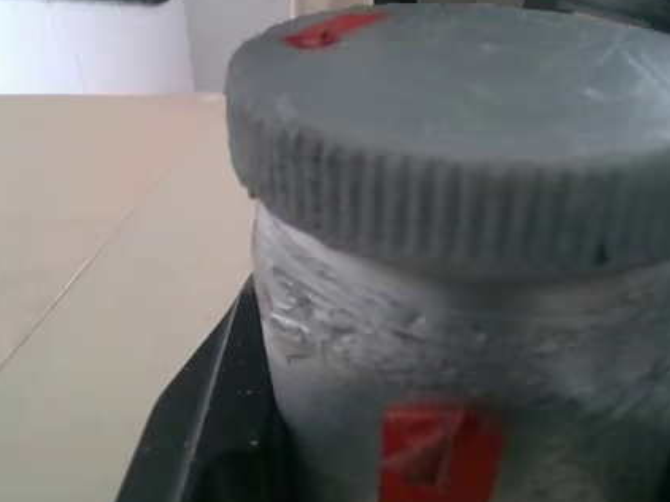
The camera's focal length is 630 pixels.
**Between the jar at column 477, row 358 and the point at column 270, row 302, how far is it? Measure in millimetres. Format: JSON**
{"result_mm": 21}

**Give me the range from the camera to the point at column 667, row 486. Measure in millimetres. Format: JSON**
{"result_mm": 63}

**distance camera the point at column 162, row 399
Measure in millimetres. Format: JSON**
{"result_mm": 67}

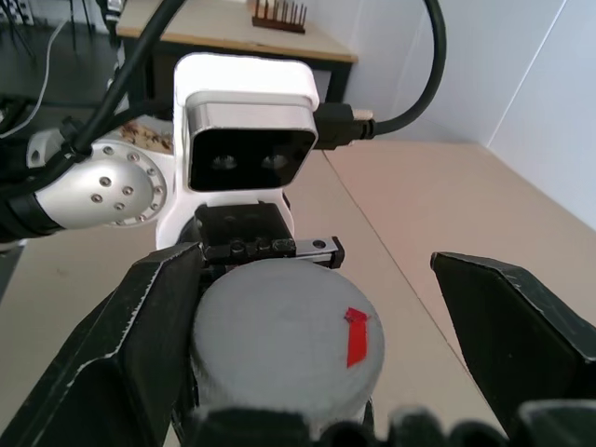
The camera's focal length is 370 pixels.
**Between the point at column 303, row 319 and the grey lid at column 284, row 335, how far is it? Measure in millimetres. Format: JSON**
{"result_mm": 6}

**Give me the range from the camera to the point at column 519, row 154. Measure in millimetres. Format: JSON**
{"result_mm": 735}

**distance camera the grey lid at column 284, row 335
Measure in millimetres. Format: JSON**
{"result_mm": 85}

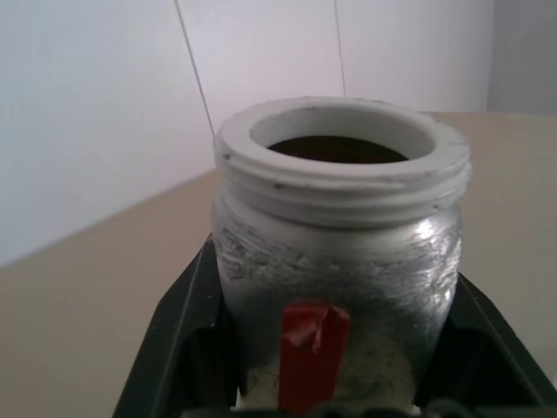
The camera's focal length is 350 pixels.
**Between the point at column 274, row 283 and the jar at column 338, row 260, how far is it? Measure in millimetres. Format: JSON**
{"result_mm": 11}

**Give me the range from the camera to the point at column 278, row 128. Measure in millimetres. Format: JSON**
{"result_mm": 66}

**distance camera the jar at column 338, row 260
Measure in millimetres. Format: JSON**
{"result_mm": 53}

